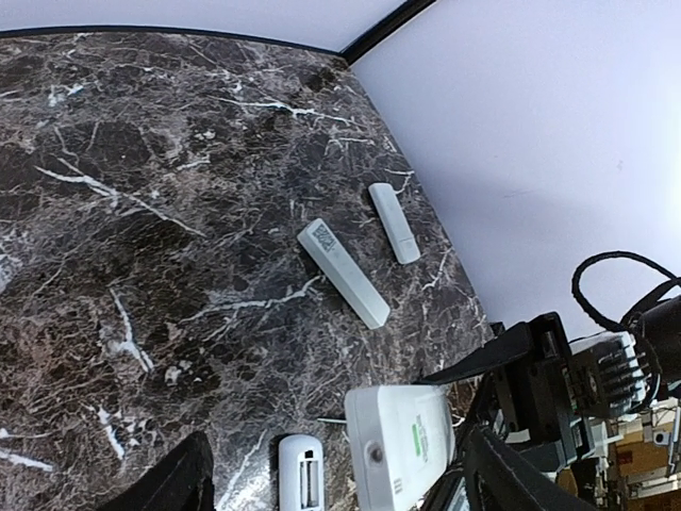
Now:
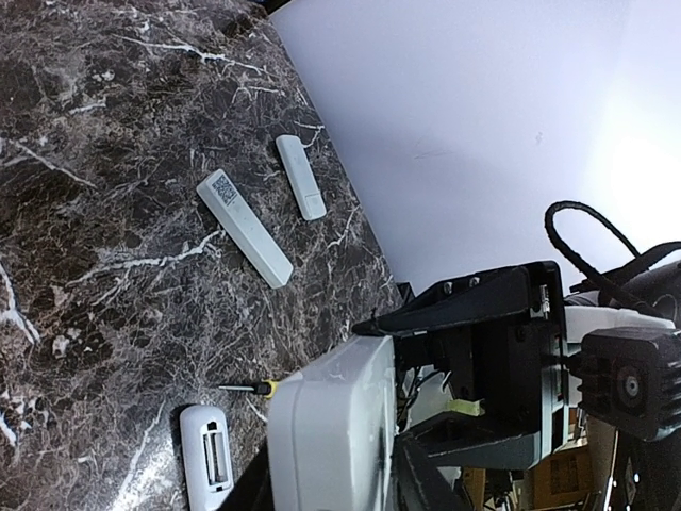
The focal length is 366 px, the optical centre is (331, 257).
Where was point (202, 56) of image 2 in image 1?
[293, 112]
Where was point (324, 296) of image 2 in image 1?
[419, 336]
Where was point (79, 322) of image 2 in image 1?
[190, 355]
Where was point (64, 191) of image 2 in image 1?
[176, 239]
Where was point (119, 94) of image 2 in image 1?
[221, 151]
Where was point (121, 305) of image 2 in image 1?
[230, 341]
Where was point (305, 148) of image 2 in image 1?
[397, 194]
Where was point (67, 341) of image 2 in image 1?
[179, 371]
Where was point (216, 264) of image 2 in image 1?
[318, 306]
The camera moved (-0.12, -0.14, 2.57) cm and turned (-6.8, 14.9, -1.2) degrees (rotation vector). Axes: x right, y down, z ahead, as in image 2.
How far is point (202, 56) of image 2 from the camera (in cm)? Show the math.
Match in image 1: (293, 112)
Lens distortion: too large to triangulate
Depth ≈ 42.1 cm
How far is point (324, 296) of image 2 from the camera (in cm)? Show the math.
Match in image 1: (419, 336)
Lens distortion: small
With the camera's turn undone = (419, 336) rotated by (6.8, -14.9, 1.2) degrees = (320, 291)
Disparity in y = 291 - 296 = -5 px, too small to triangulate
Depth ≈ 52.4 cm
